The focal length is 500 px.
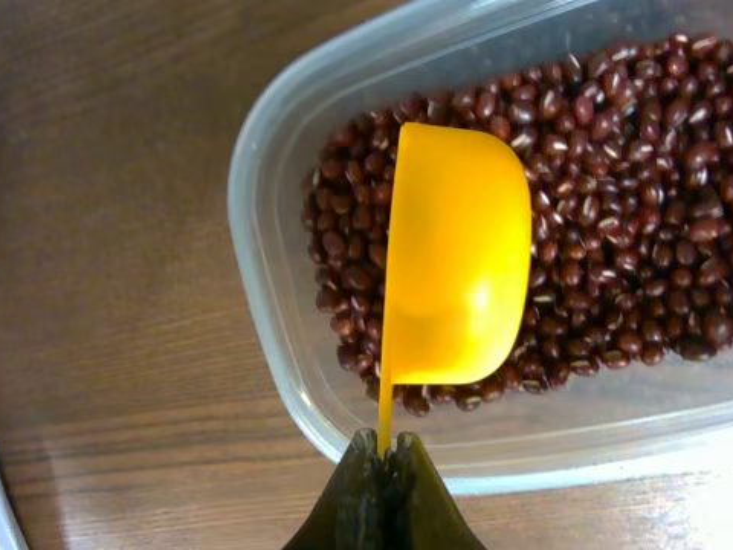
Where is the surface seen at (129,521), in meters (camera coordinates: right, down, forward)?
(-0.116, 0.121, 0.247)

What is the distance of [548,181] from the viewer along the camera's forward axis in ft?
0.453

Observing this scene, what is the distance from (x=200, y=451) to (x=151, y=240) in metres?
0.098

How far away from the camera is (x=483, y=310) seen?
0.330 ft

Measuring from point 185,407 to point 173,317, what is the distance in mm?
42

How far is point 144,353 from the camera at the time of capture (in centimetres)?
23.2

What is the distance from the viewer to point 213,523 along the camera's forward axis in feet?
0.769

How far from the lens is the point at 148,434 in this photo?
9.34 inches

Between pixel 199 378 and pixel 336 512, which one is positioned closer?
pixel 336 512

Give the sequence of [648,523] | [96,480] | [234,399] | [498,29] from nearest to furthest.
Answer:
[498,29] → [648,523] → [234,399] → [96,480]

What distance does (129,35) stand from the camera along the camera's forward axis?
21.5cm

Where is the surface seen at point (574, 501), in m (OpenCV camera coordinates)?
(0.082, 0.089, 0.190)

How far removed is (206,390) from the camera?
0.226 meters

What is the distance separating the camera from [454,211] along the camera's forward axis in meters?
0.100

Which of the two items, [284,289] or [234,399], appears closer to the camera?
[284,289]

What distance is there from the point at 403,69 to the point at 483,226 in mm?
49

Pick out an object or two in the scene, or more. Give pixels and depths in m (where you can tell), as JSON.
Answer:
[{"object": "clear tub", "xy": [275, 184]}, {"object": "beans", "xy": [642, 199], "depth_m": 0.138}, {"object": "yellow scoop", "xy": [455, 252], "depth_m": 0.099}]

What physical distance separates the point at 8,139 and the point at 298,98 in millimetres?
193
